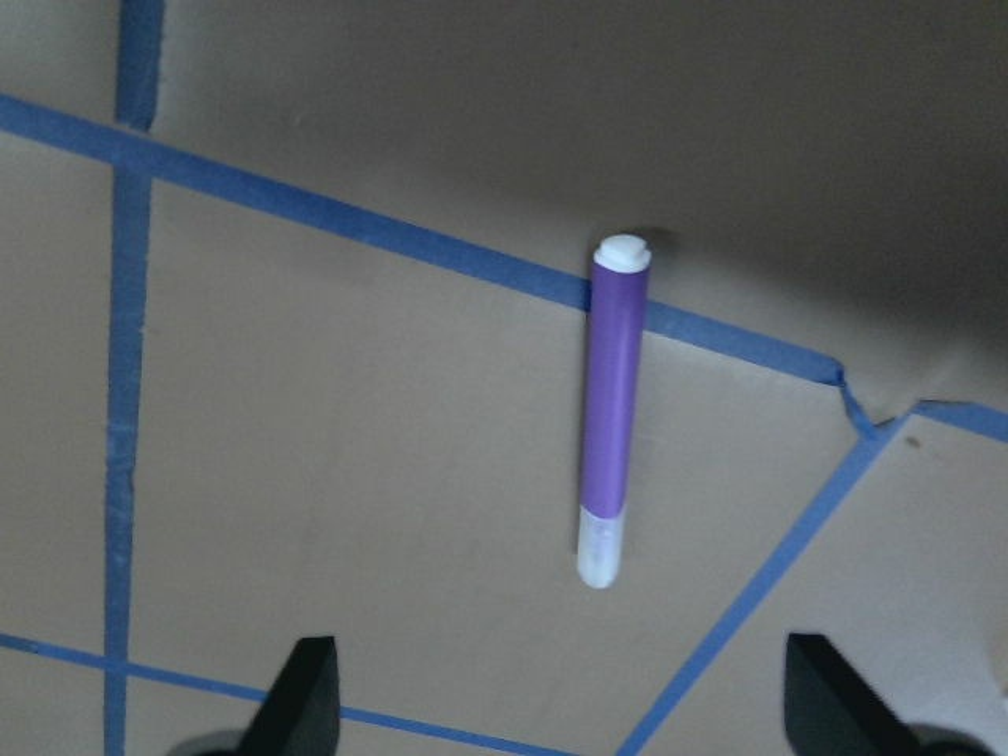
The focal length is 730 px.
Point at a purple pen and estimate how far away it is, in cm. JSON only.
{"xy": [621, 263], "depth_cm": 19.6}
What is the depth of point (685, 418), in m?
0.23
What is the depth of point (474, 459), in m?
0.25
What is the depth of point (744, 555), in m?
0.27
